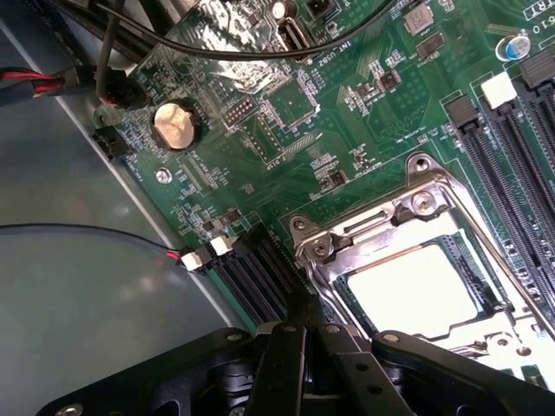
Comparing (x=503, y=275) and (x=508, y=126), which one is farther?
(x=503, y=275)

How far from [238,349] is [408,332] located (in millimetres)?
88

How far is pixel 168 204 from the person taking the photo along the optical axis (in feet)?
0.57

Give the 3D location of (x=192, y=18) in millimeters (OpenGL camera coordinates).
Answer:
(-33, 76, -133)

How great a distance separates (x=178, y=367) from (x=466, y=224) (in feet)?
0.37

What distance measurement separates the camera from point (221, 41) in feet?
0.44

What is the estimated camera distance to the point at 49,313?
12.0cm

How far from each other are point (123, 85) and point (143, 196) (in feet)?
0.19

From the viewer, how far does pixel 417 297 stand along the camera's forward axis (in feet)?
0.47

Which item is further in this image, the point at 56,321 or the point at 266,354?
the point at 56,321

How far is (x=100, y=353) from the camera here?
5.02 inches

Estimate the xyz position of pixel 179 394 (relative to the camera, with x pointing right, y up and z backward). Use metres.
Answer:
(-0.025, -0.047, -0.087)

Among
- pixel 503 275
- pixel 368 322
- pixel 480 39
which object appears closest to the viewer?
pixel 480 39

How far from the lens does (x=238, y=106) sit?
0.465 ft

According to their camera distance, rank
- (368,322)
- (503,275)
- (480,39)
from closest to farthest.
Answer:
(480,39), (503,275), (368,322)

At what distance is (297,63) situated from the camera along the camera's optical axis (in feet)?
0.42

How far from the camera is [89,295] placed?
134 millimetres

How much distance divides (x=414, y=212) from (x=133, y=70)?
13.4 centimetres

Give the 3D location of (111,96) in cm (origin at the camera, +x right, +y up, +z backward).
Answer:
(-6.6, 4.6, -13.4)

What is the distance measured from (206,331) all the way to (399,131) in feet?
0.43

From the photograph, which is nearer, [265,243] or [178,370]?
[178,370]

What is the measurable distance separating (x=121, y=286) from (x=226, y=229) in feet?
0.17

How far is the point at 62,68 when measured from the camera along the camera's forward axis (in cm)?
16.5
